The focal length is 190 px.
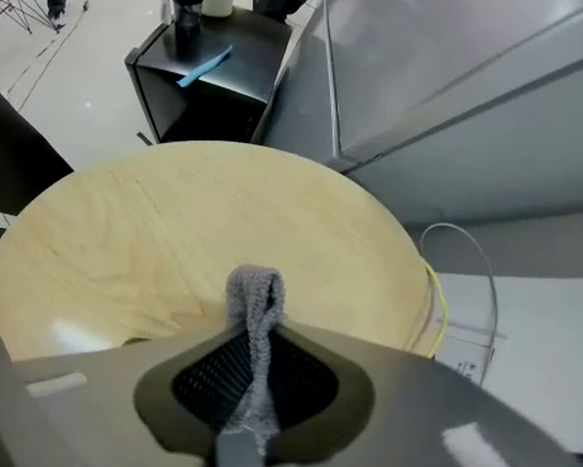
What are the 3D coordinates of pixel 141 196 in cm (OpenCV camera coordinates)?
(-10.5, -2.6, 10.7)

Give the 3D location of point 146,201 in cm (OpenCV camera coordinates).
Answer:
(-10.1, -2.2, 10.9)

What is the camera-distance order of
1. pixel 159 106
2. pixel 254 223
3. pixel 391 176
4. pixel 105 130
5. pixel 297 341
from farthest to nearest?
pixel 105 130 > pixel 159 106 > pixel 391 176 > pixel 254 223 > pixel 297 341

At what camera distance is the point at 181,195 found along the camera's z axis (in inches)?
4.66

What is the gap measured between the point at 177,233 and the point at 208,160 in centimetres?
5.9

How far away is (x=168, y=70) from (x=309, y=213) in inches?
18.46

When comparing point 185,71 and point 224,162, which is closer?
point 224,162

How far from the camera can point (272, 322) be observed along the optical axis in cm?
9.7

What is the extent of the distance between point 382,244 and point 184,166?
0.647ft

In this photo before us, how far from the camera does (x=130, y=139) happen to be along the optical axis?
0.58 m

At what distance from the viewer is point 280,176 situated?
5.88 inches

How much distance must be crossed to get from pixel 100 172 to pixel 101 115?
95.2 cm

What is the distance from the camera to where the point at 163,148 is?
0.11m

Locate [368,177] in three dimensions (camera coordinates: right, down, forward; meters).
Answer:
(0.115, -0.081, 0.273)

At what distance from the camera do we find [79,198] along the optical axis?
86 mm

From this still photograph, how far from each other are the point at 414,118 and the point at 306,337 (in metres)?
0.19

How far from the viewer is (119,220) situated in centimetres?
10.0

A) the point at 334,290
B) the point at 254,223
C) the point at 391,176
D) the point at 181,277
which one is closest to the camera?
the point at 181,277

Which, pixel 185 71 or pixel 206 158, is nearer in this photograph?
pixel 206 158

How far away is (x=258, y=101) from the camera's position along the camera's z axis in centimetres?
38.1

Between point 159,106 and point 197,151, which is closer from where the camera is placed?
point 197,151

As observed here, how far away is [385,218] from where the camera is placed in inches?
7.84

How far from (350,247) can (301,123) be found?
25.7 centimetres
